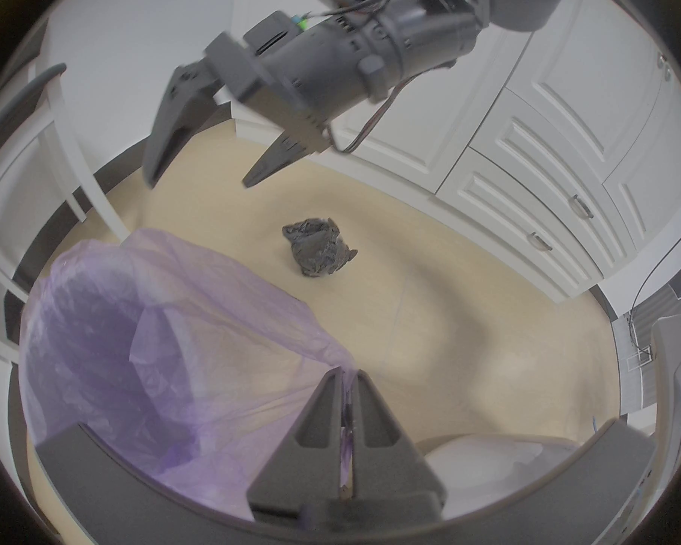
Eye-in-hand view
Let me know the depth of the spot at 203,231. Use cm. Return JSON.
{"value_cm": 39.6}
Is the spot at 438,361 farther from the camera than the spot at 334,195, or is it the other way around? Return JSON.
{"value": "spot at 334,195"}
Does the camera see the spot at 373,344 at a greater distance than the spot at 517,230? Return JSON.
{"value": false}
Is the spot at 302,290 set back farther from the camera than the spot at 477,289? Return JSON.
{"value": false}
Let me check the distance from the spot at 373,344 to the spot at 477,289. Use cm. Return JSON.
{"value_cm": 37.4}
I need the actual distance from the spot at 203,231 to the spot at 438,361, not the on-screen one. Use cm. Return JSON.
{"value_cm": 60.6}
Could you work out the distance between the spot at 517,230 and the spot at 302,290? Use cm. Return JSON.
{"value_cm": 66.0}
